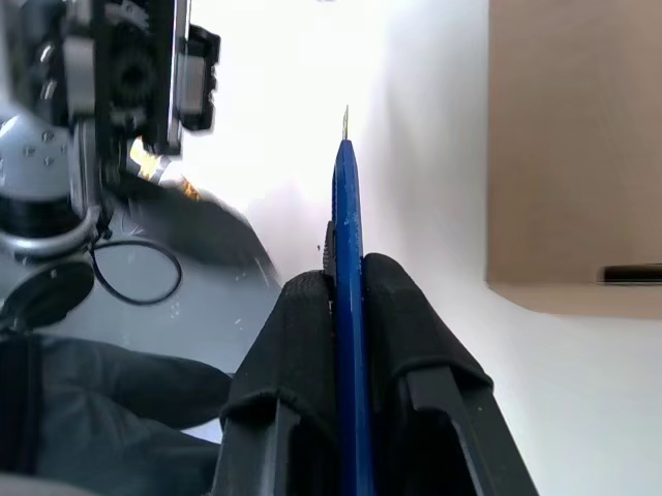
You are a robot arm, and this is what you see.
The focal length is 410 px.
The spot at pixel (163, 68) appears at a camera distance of 0.122m.
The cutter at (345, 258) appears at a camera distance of 0.082m.
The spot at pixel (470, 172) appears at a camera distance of 0.194m.
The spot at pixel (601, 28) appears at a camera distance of 0.166m.
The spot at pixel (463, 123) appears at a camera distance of 0.204m.
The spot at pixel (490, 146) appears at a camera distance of 0.190m.
